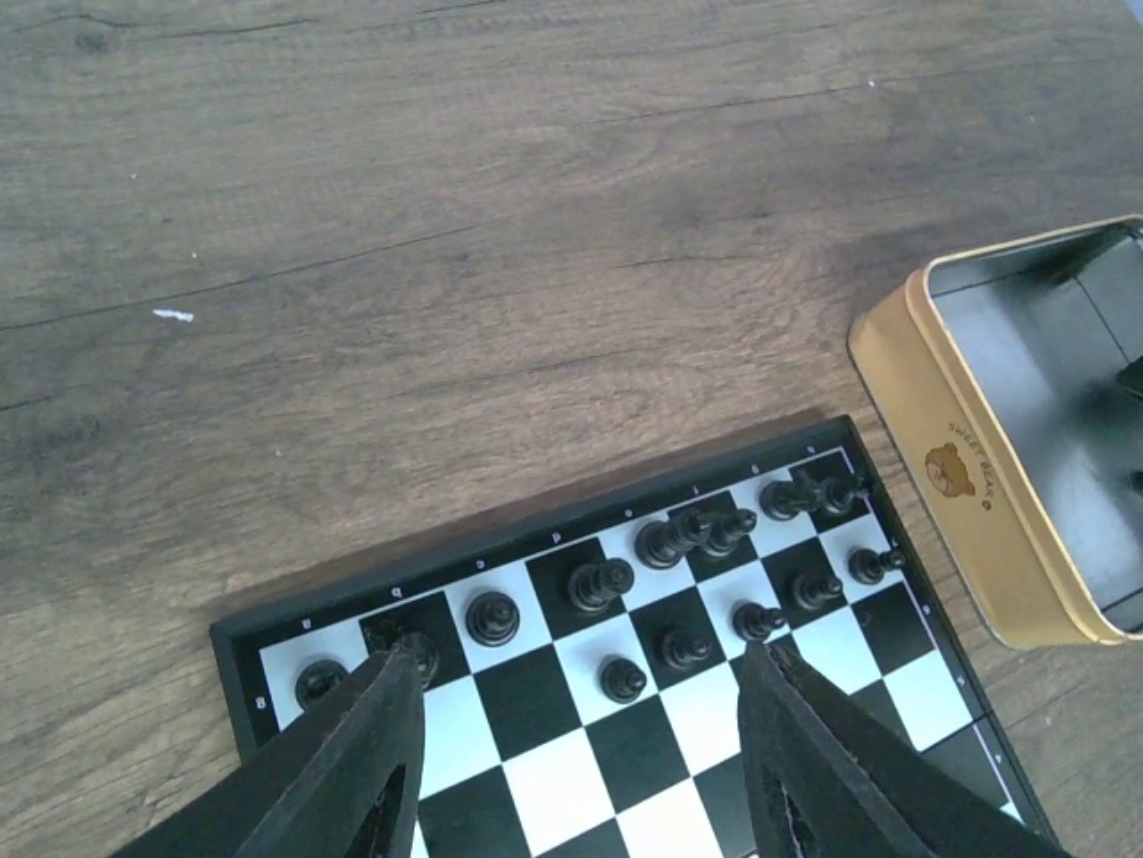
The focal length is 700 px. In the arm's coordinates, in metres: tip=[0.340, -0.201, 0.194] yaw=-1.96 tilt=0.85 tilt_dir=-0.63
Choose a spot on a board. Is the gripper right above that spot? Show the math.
Board: pixel (542, 767)
Spot straight below the gripper: (460, 708)
Gap right in the picture ≈ 0.030 m
Gap up in the picture ≈ -0.019 m
Picture right, in the arm's axes = (cos(yaw), sin(yaw)) = (cos(-1.96), sin(-1.96)) = (-0.379, -0.925)
Picture up, in the arm's axes = (-sin(yaw), cos(yaw)) = (0.925, -0.379)
Move = gap right · picture right + gap up · picture up = 0.030 · (-0.379, -0.925) + (-0.019) · (0.925, -0.379) = (-0.029, -0.021) m
Goal = tip + move = (0.340, -0.201) + (-0.029, -0.021) = (0.311, -0.222) m
Distance to move = √((-0.029)² + (-0.021)²) = 0.036 m
Lined up (within 0.02 m)? 0.036 ≥ 0.02, so no
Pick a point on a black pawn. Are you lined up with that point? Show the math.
Black pawn: pixel (493, 615)
Spot straight below the gripper: (460, 708)
Gap right in the picture ≈ 0.010 m
Gap up in the picture ≈ 0.032 m
Picture right, in the arm's axes = (cos(yaw), sin(yaw)) = (cos(-1.96), sin(-1.96)) = (-0.379, -0.925)
Picture up, in the arm's axes = (-sin(yaw), cos(yaw)) = (0.925, -0.379)
Move = gap right · picture right + gap up · picture up = 0.010 · (-0.379, -0.925) + 0.032 · (0.925, -0.379) = (0.026, -0.021) m
Goal = tip + move = (0.340, -0.201) + (0.026, -0.021) = (0.366, -0.222) m
Distance to move = √(0.026² + (-0.021)²) = 0.033 m
Lined up (within 0.02 m)? 0.033 ≥ 0.02, so no
